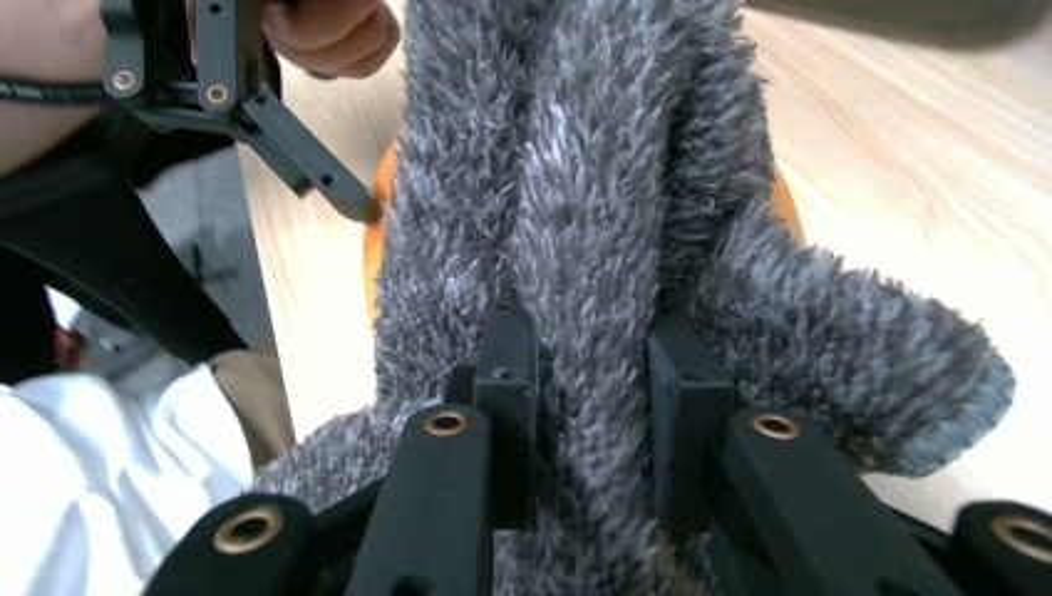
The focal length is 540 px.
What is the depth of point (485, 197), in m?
0.089
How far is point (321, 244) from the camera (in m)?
0.275
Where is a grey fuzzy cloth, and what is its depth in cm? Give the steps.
Position in the image: (596, 187)
Edges: (390, 226), (1000, 418)
Size in the image = sqrt((1000 - 390)^2 + (418 - 226)^2) = 640 px
True size ≈ 10.0 cm
Distance from the camera = focal length * true size / size in the image = 540 * 10.0 / 640 = 8.4 cm
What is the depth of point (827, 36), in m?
0.251
